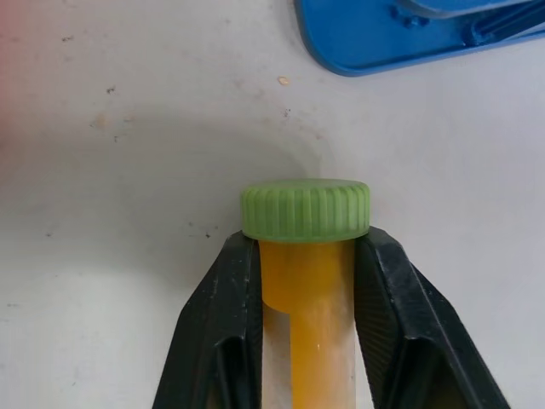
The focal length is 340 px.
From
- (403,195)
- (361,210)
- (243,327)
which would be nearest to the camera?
(243,327)

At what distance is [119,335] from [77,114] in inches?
2.51

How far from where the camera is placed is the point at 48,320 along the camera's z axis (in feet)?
0.307

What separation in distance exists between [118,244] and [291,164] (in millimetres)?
55

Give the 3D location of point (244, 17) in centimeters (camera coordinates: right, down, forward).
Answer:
(-0.8, -5.3, 9.4)

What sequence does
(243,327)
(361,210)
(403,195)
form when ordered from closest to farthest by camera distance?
(243,327) → (361,210) → (403,195)

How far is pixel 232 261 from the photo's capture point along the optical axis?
2.97 inches

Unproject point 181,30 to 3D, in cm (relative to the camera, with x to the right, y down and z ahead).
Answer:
(-2.5, -4.8, 9.1)

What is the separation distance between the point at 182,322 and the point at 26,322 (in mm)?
59

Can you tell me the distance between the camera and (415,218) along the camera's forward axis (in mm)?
110

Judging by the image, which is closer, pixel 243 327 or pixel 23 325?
pixel 243 327

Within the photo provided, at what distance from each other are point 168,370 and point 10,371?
0.227 feet

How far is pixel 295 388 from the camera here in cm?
9.1

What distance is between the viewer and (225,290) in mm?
68

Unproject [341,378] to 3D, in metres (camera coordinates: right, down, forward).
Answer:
(0.019, 0.047, 0.089)

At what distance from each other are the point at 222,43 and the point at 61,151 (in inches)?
2.09

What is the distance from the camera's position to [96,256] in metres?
0.093

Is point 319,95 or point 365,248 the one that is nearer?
point 365,248

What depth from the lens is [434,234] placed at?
0.369ft

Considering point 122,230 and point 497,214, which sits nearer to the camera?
point 122,230

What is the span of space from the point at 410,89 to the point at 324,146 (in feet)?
0.109

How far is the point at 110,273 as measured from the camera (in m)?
0.095

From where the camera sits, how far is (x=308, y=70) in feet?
0.324
